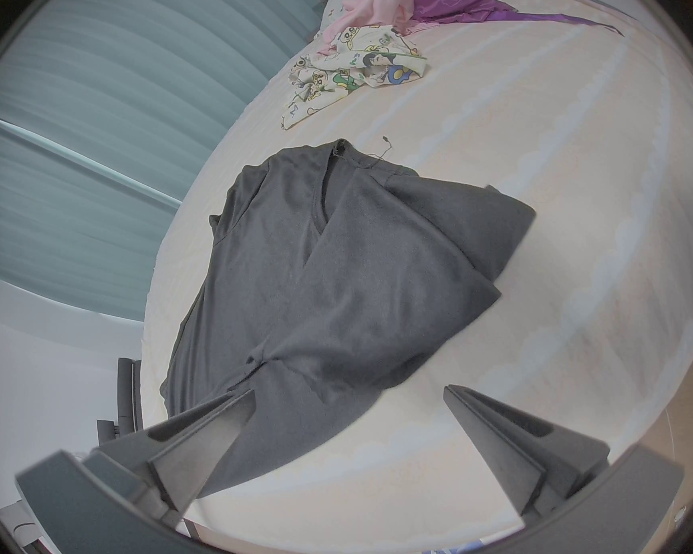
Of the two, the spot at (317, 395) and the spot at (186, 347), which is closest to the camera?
spot at (317, 395)
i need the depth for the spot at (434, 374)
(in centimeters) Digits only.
10.1
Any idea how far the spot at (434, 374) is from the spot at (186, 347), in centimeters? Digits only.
39.3
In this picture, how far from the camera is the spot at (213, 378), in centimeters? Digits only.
22.5
